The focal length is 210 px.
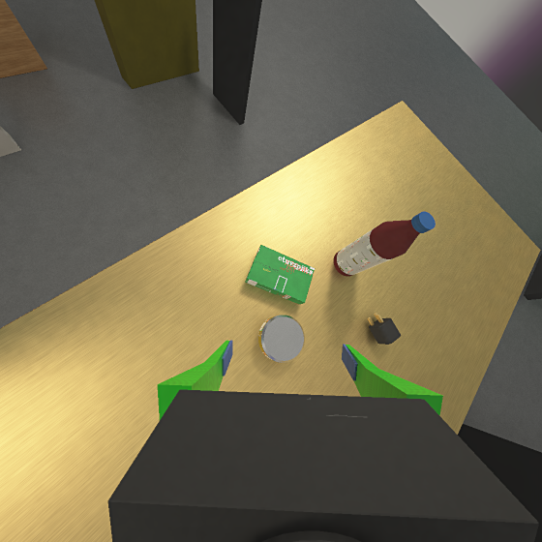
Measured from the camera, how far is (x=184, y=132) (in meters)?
1.337

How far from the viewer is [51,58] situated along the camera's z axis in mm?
1240

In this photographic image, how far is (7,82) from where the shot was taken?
1.133 m

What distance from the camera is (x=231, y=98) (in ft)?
4.486

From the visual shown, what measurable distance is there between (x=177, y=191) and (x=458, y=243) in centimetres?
131.1

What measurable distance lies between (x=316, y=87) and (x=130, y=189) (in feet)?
5.774

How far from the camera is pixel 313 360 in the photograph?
42.1cm

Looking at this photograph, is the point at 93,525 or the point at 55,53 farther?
the point at 55,53

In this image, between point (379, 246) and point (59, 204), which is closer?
point (379, 246)

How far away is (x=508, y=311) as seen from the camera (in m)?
0.608

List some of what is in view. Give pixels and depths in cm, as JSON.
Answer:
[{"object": "can", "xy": [282, 339], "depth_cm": 38.2}, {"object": "plug", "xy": [383, 330], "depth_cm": 43.7}, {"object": "bottle", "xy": [381, 244], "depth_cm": 36.0}, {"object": "box", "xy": [281, 275], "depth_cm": 42.2}]

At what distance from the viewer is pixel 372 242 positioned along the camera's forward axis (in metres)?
0.377

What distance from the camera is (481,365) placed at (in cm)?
52.8

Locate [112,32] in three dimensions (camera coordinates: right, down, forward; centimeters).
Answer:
(-81.0, -122.2, 106.9)

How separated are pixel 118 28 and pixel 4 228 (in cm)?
114.4

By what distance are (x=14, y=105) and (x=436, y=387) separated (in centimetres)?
217.6

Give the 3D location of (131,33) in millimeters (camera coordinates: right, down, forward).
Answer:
(-748, -1271, 1117)

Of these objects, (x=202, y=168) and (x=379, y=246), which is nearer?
(x=379, y=246)
